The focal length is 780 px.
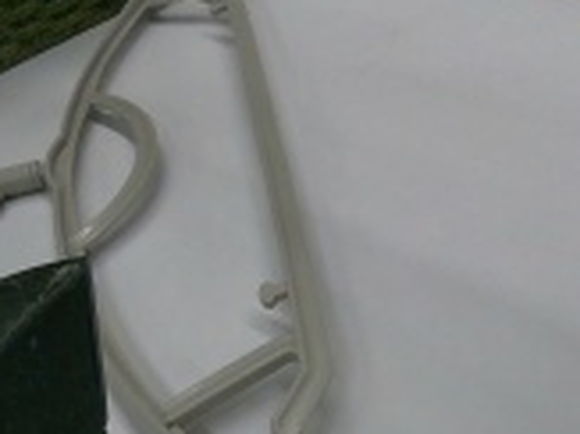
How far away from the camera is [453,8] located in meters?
0.443

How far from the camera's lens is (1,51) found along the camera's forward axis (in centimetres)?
45.3

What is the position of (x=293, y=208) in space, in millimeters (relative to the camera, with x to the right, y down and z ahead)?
(2, -3, 311)

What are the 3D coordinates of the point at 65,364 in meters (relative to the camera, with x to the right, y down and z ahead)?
(-0.024, 0.016, 0.087)

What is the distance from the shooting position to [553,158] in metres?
0.328

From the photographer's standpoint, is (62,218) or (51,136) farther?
(51,136)

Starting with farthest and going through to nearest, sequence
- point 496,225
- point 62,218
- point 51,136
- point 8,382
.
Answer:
point 51,136
point 62,218
point 496,225
point 8,382

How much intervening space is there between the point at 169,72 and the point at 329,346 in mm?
220

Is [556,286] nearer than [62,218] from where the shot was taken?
Yes

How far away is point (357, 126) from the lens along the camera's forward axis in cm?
36.8

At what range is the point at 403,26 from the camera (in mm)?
436

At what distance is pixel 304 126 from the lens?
37.4cm

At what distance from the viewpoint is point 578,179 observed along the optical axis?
315 millimetres

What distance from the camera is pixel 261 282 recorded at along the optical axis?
0.298m

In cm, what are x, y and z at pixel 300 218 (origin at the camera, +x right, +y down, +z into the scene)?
(0.5, 0.1, 32.2)

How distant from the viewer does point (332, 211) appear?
32.3 cm

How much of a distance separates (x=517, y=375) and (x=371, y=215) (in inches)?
3.84

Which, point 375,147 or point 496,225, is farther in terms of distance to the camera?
point 375,147

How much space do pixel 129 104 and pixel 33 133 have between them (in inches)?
2.03

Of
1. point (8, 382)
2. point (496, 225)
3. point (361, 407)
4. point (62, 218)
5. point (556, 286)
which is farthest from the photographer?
point (62, 218)

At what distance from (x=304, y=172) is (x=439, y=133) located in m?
0.065

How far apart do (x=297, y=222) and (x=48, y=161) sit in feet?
0.446

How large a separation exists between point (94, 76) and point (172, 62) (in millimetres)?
43
